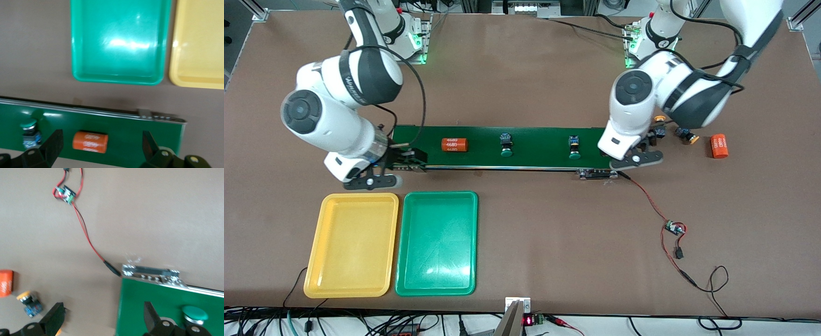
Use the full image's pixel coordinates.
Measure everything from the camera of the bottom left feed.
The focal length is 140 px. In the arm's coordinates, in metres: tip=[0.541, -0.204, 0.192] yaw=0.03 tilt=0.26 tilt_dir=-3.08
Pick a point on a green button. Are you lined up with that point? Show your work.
Green button: at (194, 313)
Going straight down, the gripper lands at: (124, 276)
Error right in the picture: about 0.134 m
Error up in the picture: about -0.062 m
Picture right, in the arm's axes = (cos(yaw), sin(yaw)) = (cos(0.03), sin(0.03)) = (1.000, 0.030)
Picture up, in the arm's axes = (-sin(yaw), cos(yaw)) = (-0.030, 1.000)
Move = error right * picture right + error up * picture up = 0.134 * (1.000, 0.030) + (-0.062) * (-0.030, 1.000) = (0.136, -0.058) m
Target = tip + move = (0.541, -0.204) + (0.136, -0.058) = (0.677, -0.262) m
Distance to move = sqrt(0.136^2 + (-0.058)^2) = 0.148 m
Lined up (within 0.02 m)? 0.148 >= 0.02, so no
